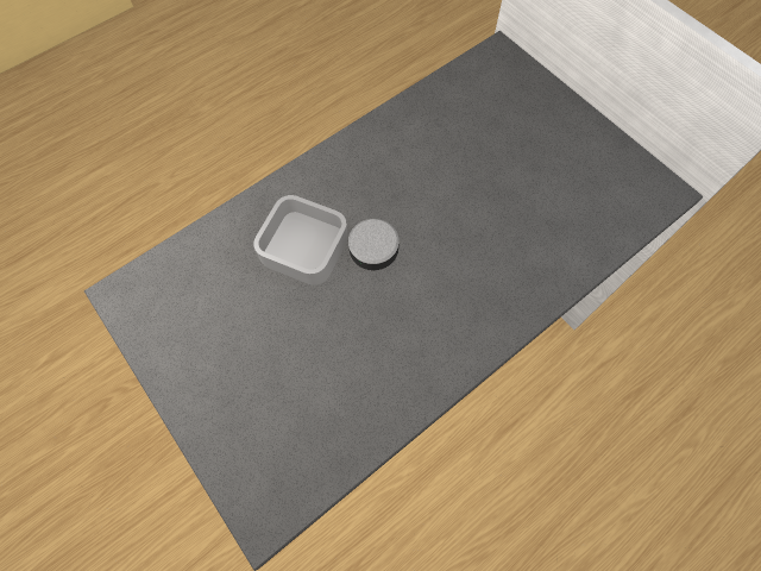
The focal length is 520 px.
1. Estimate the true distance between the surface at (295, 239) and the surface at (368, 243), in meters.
Around 0.134 m.
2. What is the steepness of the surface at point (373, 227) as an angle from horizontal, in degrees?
Around 0 deg.
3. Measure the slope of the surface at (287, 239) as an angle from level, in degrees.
Around 0 deg.
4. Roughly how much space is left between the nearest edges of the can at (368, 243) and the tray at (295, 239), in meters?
Around 0.007 m.
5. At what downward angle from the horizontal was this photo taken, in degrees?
Around 67 deg.
